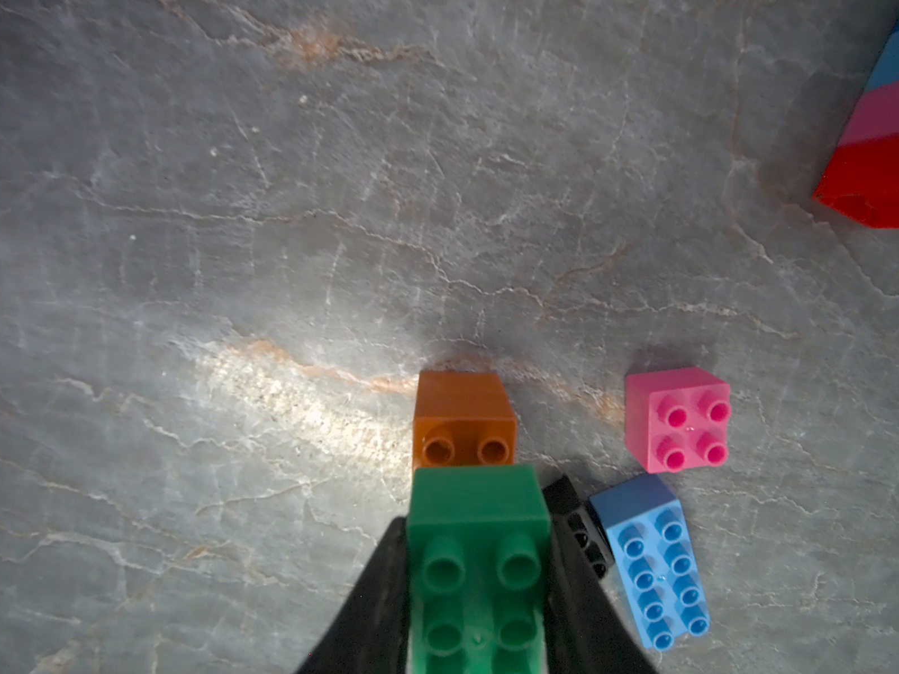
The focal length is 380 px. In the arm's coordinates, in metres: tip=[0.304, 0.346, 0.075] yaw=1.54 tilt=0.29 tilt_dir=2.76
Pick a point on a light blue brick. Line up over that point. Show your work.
Light blue brick: pixel (639, 511)
Spot straight below the gripper: (474, 542)
Offset right in the image ≈ 0.072 m
Offset up in the image ≈ -0.030 m, ignoring height (the point only appears above the landing spot because of the viewpoint)
Image right, in the arm's axes = (cos(yaw), sin(yaw)) = (cos(1.54), sin(1.54)) = (0.031, 1.000)
Image up, in the arm's axes = (-sin(yaw), cos(yaw)) = (-1.000, 0.031)
Move = offset right × image right + offset up × image up = 0.072 × (0.031, 1.000) + (-0.030) × (-1.000, 0.031) = (0.032, 0.071) m
Goal = tip + move = (0.304, 0.346) + (0.032, 0.071) = (0.336, 0.417) m
Length of the move = √(0.032² + 0.071²) = 0.078 m
Already lined up (within 0.02 m)? 0.078 ≥ 0.02, so no
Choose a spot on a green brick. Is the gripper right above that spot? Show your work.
Green brick: pixel (478, 525)
Spot straight below the gripper: (474, 542)
Offset right in the image ≈ 0.000 m
Offset up in the image ≈ 0.014 m
Image right, in the arm's axes = (cos(yaw), sin(yaw)) = (cos(1.54), sin(1.54)) = (0.031, 1.000)
Image up, in the arm's axes = (-sin(yaw), cos(yaw)) = (-1.000, 0.031)
Move = offset right × image right + offset up × image up = 0.000 × (0.031, 1.000) + 0.014 × (-1.000, 0.031) = (-0.014, 0.000) m
Goal = tip + move = (0.304, 0.346) + (-0.014, 0.000) = (0.290, 0.346) m
Length of the move = √((-0.014)² + 0.000²) = 0.014 m
Lined up (within 0.02 m)? 0.014 < 0.02, so yes
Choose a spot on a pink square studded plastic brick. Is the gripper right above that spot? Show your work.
Pink square studded plastic brick: pixel (677, 401)
Spot straight below the gripper: (474, 542)
Offset right in the image ≈ 0.080 m
Offset up in the image ≈ 0.015 m
Image right, in the arm's axes = (cos(yaw), sin(yaw)) = (cos(1.54), sin(1.54)) = (0.031, 1.000)
Image up, in the arm's axes = (-sin(yaw), cos(yaw)) = (-1.000, 0.031)
Move = offset right × image right + offset up × image up = 0.080 × (0.031, 1.000) + 0.015 × (-1.000, 0.031) = (-0.013, 0.080) m
Goal = tip + move = (0.304, 0.346) + (-0.013, 0.080) = (0.291, 0.426) m
Length of the move = √((-0.013)² + 0.080²) = 0.081 m
Lined up (within 0.02 m)? 0.081 ≥ 0.02, so no
